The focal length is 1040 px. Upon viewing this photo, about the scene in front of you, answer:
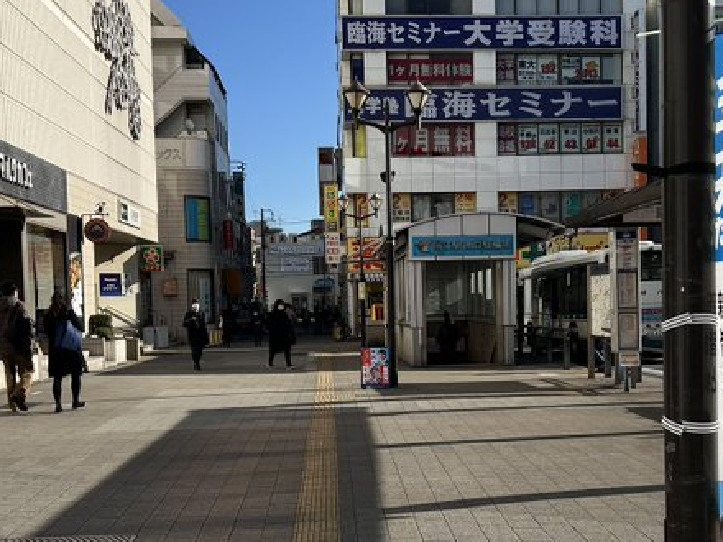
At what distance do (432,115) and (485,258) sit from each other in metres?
24.3

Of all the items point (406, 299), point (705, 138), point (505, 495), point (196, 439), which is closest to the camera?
point (705, 138)

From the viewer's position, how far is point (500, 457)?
32.9ft

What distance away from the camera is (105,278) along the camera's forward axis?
33.2m

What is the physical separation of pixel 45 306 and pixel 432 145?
78.8 ft

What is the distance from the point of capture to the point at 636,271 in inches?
661

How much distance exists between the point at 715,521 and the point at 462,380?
677 inches

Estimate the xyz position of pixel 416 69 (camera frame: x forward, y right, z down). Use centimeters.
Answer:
(4659, 249, -885)

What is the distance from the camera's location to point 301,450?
1086cm

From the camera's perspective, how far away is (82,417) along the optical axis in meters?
14.7

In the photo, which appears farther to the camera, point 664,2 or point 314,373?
point 314,373

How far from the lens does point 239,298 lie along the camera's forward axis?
2835 inches

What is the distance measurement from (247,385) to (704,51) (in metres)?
18.2

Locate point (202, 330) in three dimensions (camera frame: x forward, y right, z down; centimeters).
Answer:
(2644, -397, 154)

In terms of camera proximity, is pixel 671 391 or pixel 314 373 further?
pixel 314 373

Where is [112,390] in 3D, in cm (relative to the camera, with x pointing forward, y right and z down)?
(1994, -471, 228)

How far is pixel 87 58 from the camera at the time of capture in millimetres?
31387

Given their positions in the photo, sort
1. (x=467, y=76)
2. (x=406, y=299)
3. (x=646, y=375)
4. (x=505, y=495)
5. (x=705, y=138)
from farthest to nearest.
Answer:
(x=467, y=76) → (x=406, y=299) → (x=646, y=375) → (x=505, y=495) → (x=705, y=138)

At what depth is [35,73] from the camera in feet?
82.7

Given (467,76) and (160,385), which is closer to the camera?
(160,385)

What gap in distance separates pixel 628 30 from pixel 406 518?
143ft

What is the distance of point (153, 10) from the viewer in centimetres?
5883

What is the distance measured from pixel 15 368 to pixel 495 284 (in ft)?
36.7
